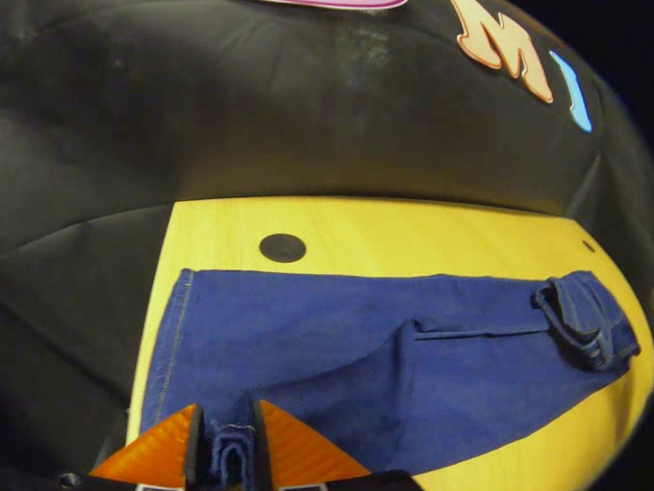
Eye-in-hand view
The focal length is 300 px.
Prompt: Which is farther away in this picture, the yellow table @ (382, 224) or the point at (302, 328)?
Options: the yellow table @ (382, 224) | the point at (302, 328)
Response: the yellow table @ (382, 224)

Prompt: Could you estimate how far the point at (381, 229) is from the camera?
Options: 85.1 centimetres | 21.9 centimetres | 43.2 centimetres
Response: 43.2 centimetres

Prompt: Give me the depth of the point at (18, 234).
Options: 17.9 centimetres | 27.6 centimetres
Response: 27.6 centimetres

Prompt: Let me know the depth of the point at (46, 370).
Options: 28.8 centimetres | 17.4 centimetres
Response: 28.8 centimetres

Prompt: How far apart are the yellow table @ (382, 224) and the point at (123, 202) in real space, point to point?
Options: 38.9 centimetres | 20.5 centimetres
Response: 38.9 centimetres

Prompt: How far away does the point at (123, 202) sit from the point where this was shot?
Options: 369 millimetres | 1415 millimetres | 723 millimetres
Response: 369 millimetres

